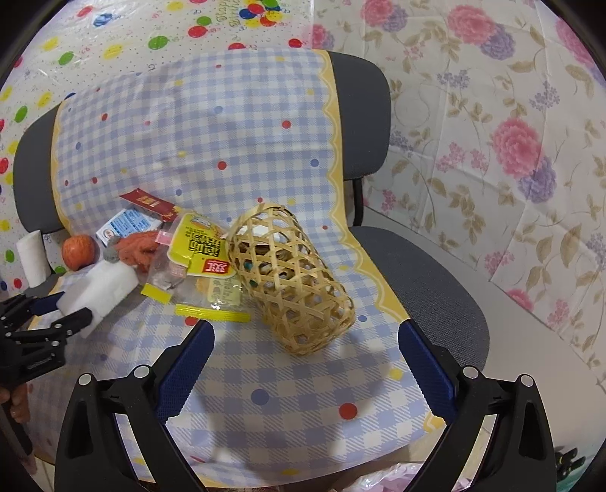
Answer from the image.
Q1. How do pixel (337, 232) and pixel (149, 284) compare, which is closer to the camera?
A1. pixel (149, 284)

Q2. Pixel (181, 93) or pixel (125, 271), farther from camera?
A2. pixel (181, 93)

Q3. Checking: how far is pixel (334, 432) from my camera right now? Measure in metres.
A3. 0.145 meters

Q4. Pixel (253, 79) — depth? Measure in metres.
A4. 0.306 meters

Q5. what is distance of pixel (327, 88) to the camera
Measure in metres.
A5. 0.334 meters

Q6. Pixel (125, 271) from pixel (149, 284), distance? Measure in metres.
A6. 0.051 meters

